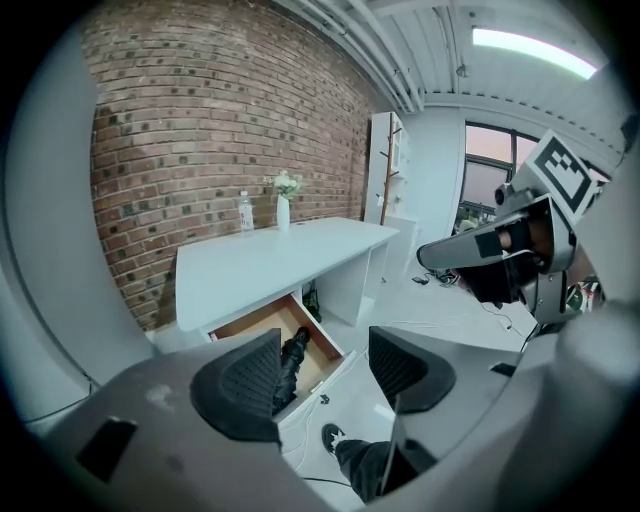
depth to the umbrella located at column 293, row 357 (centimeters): 39.7
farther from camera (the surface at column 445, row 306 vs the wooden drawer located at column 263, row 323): surface at column 445, row 306
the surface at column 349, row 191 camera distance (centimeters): 146.6
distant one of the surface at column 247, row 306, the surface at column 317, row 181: surface at column 317, row 181
